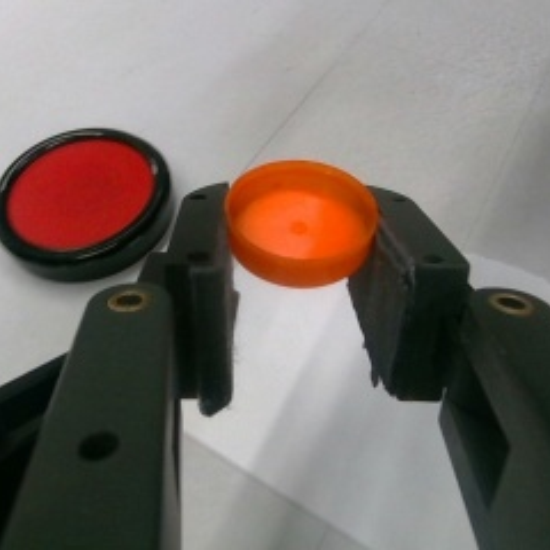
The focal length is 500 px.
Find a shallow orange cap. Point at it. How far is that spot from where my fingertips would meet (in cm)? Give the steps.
Where the fingertips would meet: at (281, 253), depth: about 10.8 cm
Shallow orange cap: at (301, 209), depth: about 8.8 cm
Forward = object depth - fingertip depth = 8.8 - 10.8 = -2.0 cm
Right of the fingertips: about 0.3 cm
Down from the fingertips: about -0.7 cm
Distance = sqrt(forward^2 + right^2 + down^2) = sqrt((-2.0)^2 + 0.3^2 + (-0.7)^2) = 2.1 cm
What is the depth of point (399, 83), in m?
0.240
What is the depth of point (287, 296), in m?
0.177
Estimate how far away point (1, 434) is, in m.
0.060
